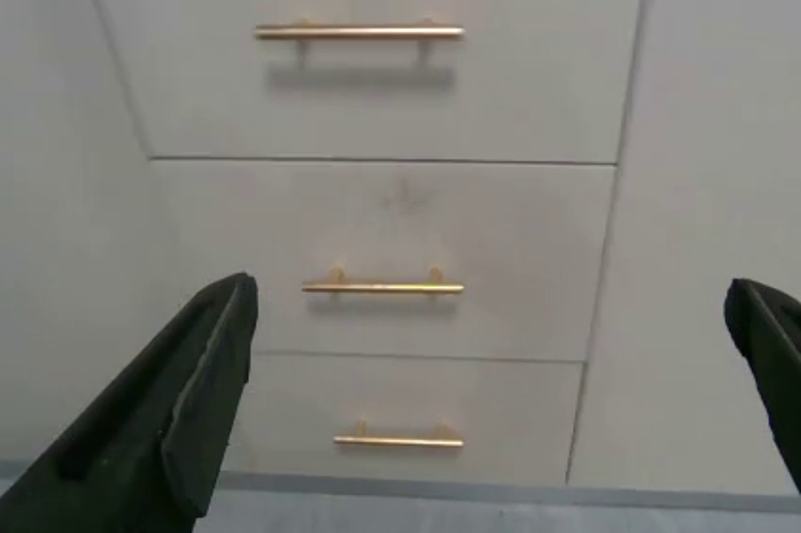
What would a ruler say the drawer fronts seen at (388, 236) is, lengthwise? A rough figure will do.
Approximately 14 inches.
